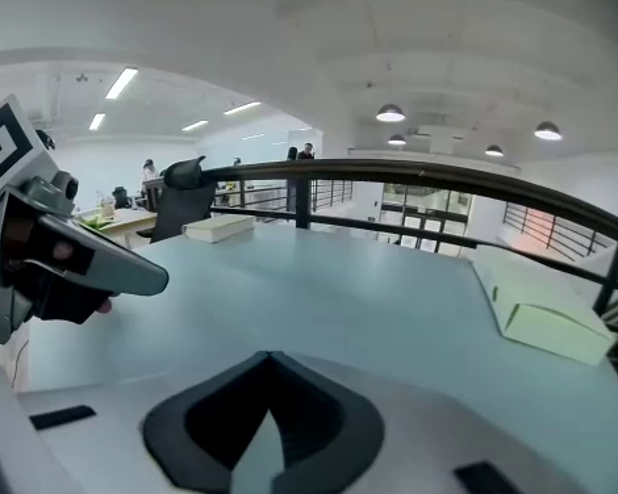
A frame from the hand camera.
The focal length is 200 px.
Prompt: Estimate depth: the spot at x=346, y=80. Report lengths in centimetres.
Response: 379.3

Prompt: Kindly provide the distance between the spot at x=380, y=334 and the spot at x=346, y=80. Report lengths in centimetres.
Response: 531.4

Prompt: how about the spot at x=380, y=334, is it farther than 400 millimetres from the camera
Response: No.

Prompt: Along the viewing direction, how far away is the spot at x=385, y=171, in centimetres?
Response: 64.0

